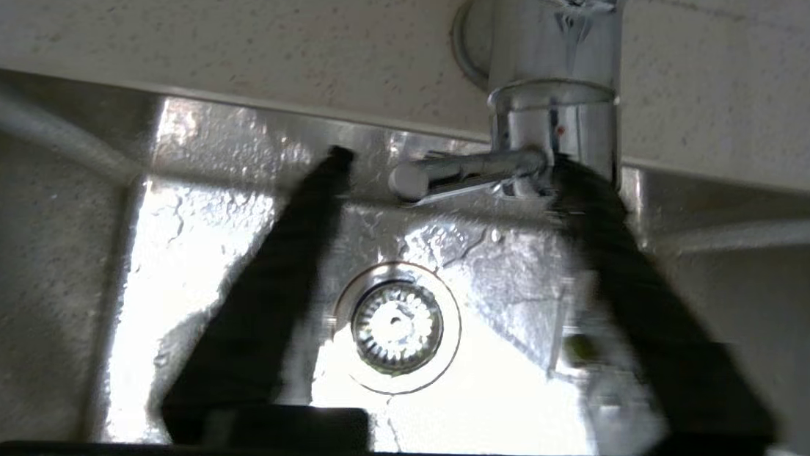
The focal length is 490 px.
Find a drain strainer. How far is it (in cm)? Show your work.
Pixel: (395, 338)
Edge pixels: (396, 262), (396, 393)
Span in pixels = 393 - 262 = 131 px
True span ≈ 11.1 cm
Distance = focal length · true span / span in pixels = 490 · 11.1 / 131 = 41.5 cm
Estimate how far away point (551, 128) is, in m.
0.15
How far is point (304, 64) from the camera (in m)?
0.22
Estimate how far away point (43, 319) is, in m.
0.31
